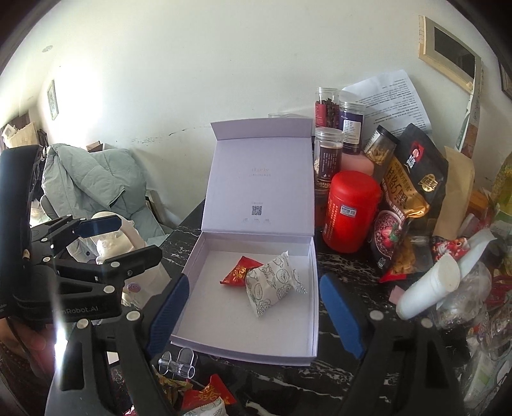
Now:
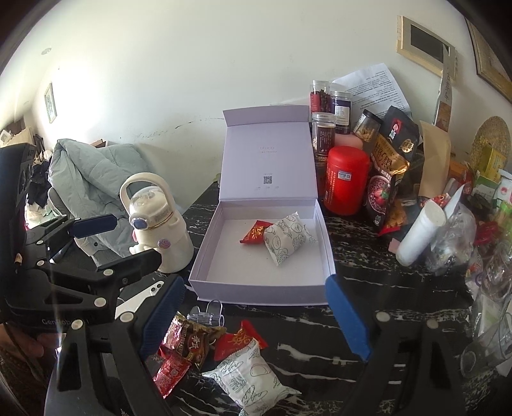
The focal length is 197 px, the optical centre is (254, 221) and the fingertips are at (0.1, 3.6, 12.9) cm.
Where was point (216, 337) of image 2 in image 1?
[182, 390]
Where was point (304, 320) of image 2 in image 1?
[278, 380]
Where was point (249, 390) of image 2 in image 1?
out of view
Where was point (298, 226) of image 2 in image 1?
[284, 275]
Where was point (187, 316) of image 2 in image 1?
[159, 360]
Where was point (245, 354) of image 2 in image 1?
[209, 411]
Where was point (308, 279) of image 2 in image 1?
[290, 336]
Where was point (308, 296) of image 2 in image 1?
[287, 356]
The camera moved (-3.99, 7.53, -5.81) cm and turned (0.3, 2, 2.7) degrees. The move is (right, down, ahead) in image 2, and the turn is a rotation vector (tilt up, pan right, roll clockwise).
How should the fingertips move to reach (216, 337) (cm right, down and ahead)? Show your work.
In image 1: (182, 390)
Lens distortion: too large to triangulate
Depth ~ 23.4 cm
Right of the camera ~ -5.3 cm
Down from the camera ~ 16.0 cm
Offset = (right, down, depth) - fingertips = (-5.3, 16.0, 23.4) - (0.1, 3.6, 12.9) = (-5.4, 12.4, 10.5) cm
Between the fingers? no
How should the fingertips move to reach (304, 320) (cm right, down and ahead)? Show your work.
In image 1: (278, 380)
Lens distortion: too large to triangulate
Depth ~ 27.3 cm
Right of the camera ~ 7.8 cm
Down from the camera ~ 15.4 cm
Offset = (right, down, depth) - fingertips = (7.8, 15.4, 27.3) - (0.1, 3.6, 12.9) = (7.7, 11.8, 14.4) cm
Between the fingers? no
